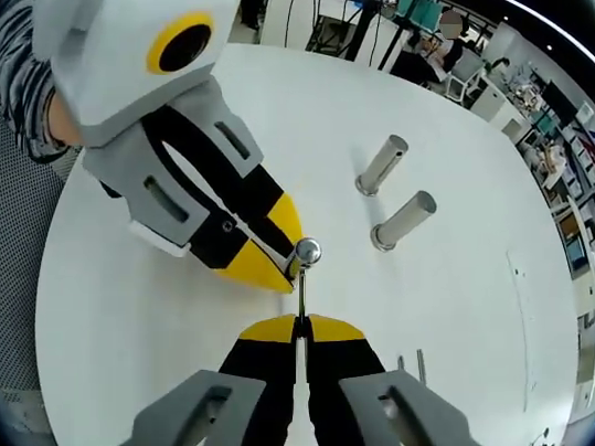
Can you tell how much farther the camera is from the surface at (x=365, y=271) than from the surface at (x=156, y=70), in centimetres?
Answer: 12.7
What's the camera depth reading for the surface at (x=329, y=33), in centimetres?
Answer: 176.1
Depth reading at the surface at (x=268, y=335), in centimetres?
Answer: 8.8
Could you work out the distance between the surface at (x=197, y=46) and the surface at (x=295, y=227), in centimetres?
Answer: 10.5
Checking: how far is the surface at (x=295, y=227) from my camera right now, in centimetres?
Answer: 13.4
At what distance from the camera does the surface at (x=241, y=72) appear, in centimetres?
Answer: 28.7
